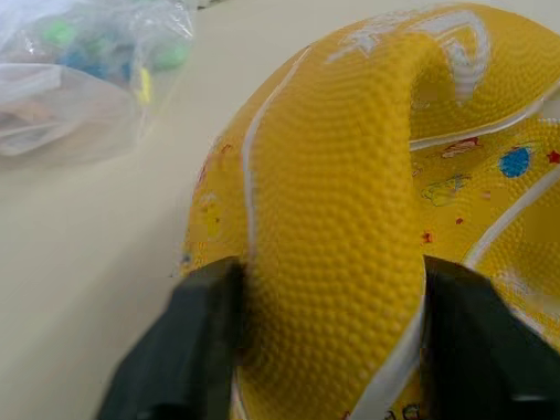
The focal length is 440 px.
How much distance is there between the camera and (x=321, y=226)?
7.6 centimetres

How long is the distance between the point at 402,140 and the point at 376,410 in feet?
0.153

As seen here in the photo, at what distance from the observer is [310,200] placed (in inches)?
3.08

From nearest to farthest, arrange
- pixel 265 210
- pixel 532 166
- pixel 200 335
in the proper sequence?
pixel 200 335, pixel 265 210, pixel 532 166

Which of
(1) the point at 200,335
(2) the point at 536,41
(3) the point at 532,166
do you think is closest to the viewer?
(1) the point at 200,335

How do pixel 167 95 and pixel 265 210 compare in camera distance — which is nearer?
pixel 265 210

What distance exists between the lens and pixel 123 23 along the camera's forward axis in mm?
404

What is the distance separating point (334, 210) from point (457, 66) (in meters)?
0.044

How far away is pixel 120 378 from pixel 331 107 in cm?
5.7

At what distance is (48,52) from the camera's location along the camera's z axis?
15.28 inches

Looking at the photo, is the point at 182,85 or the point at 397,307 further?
the point at 182,85

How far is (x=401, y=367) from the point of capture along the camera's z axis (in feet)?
0.230

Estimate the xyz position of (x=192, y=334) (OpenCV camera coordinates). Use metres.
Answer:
(-0.013, 0.018, 0.063)

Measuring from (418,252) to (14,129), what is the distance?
353mm

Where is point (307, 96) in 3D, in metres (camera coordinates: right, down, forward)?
(0.005, -0.022, 0.086)

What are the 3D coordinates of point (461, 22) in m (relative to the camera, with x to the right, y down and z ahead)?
(0.039, -0.040, 0.093)

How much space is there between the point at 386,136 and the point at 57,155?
0.333 m

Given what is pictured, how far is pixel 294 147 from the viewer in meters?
0.084

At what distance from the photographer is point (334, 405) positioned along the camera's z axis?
0.074 meters

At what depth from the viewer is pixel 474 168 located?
0.136 meters

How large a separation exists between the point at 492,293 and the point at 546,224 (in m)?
0.091

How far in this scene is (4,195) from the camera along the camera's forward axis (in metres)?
0.319

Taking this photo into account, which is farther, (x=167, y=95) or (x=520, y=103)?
(x=167, y=95)
